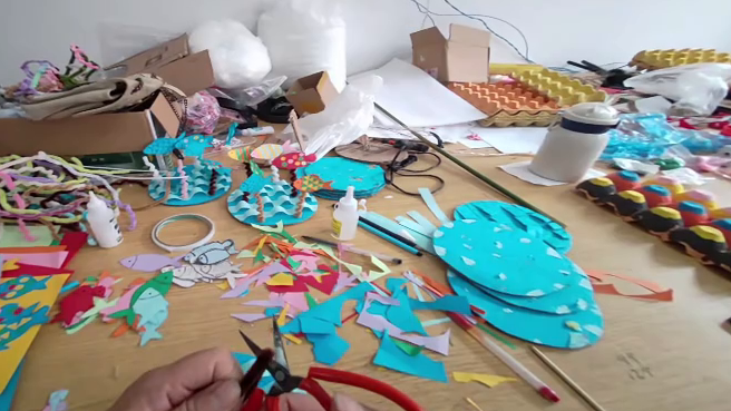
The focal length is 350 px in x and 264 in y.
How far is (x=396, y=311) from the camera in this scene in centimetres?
44.7

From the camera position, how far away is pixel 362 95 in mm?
697

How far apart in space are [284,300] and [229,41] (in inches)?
32.44

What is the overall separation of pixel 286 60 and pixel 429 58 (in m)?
0.460

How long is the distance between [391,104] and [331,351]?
92.0 cm

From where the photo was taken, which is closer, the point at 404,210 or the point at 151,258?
the point at 151,258

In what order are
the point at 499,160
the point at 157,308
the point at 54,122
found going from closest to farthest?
the point at 157,308
the point at 54,122
the point at 499,160

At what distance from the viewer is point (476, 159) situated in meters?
0.798

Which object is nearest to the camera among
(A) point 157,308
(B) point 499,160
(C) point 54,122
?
(A) point 157,308

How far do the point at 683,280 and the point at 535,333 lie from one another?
0.816ft

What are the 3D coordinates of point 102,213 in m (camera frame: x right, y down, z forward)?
(-0.338, 0.022, 0.399)

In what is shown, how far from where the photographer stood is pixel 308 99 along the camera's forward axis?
808 mm

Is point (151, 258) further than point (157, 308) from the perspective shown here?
Yes

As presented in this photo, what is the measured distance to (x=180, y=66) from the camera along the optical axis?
2.312ft

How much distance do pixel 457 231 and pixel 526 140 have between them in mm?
507

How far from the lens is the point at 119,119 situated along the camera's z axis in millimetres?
482

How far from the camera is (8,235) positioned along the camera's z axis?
40.6 centimetres

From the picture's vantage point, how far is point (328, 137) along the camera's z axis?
697 millimetres

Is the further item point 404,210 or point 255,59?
point 255,59

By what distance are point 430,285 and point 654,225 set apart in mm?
384

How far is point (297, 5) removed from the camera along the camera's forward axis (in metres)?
0.816

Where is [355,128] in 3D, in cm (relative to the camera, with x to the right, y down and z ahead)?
(-1.8, -21.4, 73.9)

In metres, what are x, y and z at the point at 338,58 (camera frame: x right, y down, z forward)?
(-0.062, -0.557, 0.939)
